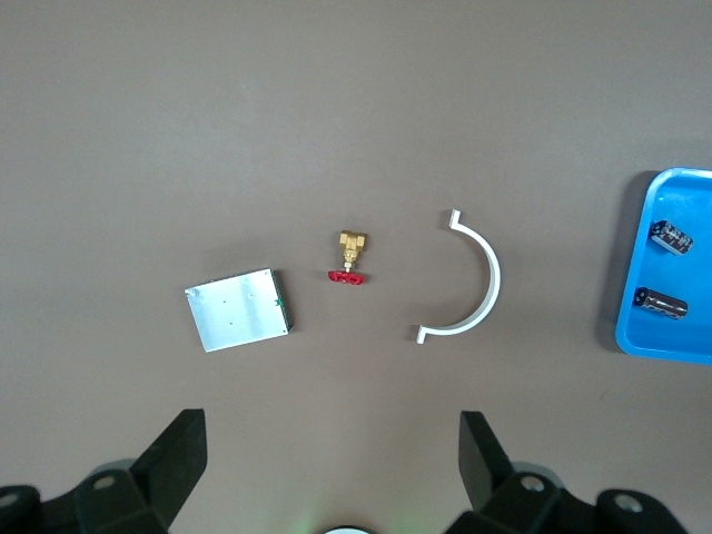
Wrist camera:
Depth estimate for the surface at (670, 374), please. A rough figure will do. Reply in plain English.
Estimated at 644mm.
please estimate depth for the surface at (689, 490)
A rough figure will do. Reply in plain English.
Maybe 677mm.
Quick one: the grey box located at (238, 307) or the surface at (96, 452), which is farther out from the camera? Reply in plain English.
Farther: the surface at (96, 452)
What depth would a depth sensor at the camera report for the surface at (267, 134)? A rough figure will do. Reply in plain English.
The depth is 608mm.
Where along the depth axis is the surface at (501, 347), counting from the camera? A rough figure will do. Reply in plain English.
I'd estimate 648mm.
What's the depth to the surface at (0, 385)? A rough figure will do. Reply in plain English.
Close to 697mm.
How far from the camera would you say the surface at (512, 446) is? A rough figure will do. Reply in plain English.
677mm, roughly.
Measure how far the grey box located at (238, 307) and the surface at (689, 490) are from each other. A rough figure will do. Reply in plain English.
Around 755mm.
